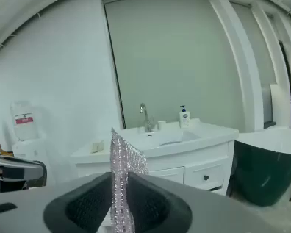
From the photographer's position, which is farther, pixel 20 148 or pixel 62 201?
pixel 20 148

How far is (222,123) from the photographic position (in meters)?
1.282

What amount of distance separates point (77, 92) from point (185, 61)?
123.2cm

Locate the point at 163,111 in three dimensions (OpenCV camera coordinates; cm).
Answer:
(19.6, -5.5, 121.8)

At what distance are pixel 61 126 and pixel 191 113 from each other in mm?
1453

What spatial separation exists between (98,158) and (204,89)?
1.288 metres

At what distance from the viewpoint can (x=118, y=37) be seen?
44.47 inches

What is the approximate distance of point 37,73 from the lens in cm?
92.1

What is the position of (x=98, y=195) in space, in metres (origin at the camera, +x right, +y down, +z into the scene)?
(-0.038, 0.068, 0.077)

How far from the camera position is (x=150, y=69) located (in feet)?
3.873

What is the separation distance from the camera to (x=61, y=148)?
3.300ft

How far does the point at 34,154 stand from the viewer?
2.579 feet

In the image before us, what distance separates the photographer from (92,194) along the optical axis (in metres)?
0.071

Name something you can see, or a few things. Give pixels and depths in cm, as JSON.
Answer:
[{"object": "scrubber", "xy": [123, 175], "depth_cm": 10.0}]

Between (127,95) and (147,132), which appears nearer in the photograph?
(147,132)

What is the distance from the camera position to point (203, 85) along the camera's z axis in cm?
123.6

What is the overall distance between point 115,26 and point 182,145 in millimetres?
1480

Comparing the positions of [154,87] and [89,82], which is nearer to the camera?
[89,82]
